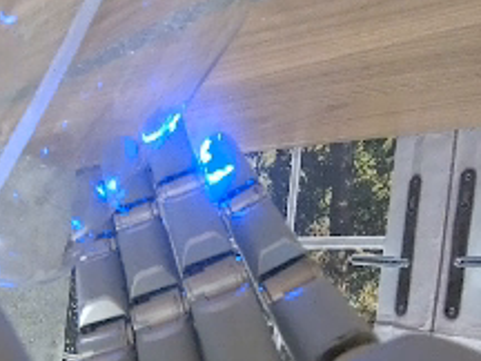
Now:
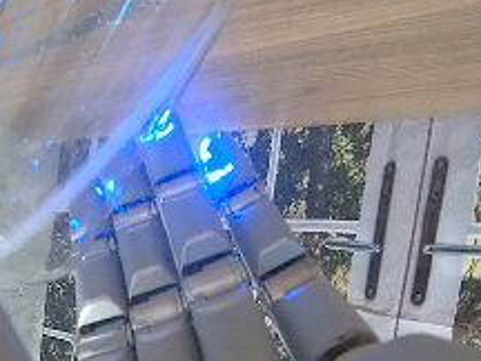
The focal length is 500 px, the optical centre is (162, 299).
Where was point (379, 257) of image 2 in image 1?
[409, 272]
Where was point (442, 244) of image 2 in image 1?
[473, 256]
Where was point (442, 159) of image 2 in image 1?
[469, 170]
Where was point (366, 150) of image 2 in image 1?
[389, 164]
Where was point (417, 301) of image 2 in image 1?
[451, 315]
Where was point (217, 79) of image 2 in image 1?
[238, 101]
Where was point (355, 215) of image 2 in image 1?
[381, 230]
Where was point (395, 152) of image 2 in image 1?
[419, 166]
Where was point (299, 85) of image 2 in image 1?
[321, 104]
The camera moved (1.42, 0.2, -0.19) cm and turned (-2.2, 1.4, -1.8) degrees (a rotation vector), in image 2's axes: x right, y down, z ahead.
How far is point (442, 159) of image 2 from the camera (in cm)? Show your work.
In image 1: (469, 170)
Lens distortion: small, but non-square pixels can throw off triangulation
Depth ≈ 44.4 cm
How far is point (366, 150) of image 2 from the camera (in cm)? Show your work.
In image 1: (389, 164)
Lens distortion: small, but non-square pixels can throw off triangulation
Depth ≈ 49.7 cm
